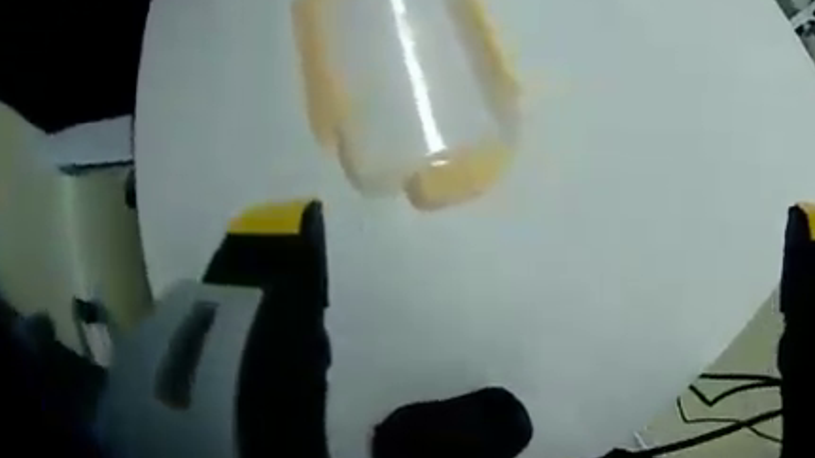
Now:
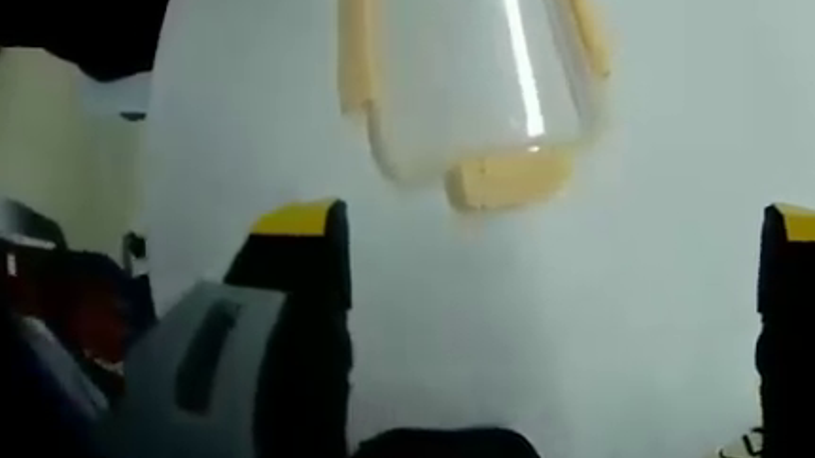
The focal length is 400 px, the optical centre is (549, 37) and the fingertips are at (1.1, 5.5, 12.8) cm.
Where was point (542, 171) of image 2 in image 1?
[478, 174]
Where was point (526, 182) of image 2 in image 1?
[467, 184]
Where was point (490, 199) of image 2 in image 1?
[440, 199]
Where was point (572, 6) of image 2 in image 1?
[485, 45]
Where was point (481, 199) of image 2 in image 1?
[432, 200]
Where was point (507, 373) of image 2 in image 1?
[473, 347]
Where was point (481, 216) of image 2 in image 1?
[434, 214]
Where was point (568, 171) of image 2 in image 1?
[499, 173]
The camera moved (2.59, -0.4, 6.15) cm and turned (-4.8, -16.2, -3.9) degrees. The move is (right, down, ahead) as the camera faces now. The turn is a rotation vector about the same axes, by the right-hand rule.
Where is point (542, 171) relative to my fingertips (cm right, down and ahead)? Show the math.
In image 1: (478, 174)
Lens distortion: too large to triangulate
Depth ≈ 21.1 cm
Right of the camera ≈ -0.4 cm
Down from the camera ≈ 7.4 cm
Offset = (right, down, depth) - fingertips = (-0.4, 7.4, 21.1) - (1.1, 5.5, 12.8) = (-1.5, 1.9, 8.3) cm
If I closed now, would that point be between the fingertips? no
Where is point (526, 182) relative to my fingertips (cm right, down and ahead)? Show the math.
In image 1: (467, 184)
Lens distortion: too large to triangulate
Depth ≈ 20.6 cm
Right of the camera ≈ -1.2 cm
Down from the camera ≈ 7.8 cm
Offset = (right, down, depth) - fingertips = (-1.2, 7.8, 20.6) - (1.1, 5.5, 12.8) = (-2.3, 2.3, 7.8) cm
If I closed now, would that point be between the fingertips? no
